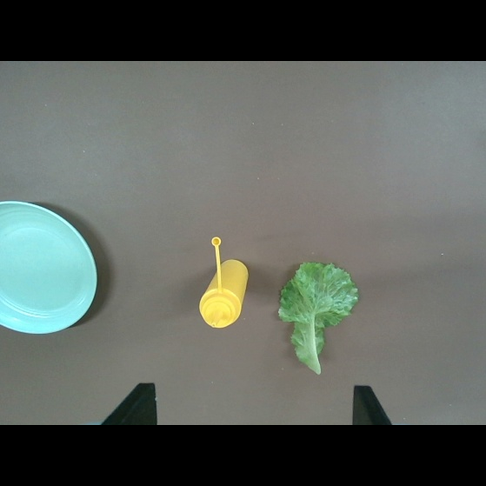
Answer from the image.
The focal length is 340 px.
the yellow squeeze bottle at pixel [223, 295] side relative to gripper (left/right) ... Left
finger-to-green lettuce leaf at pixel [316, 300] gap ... 355 mm
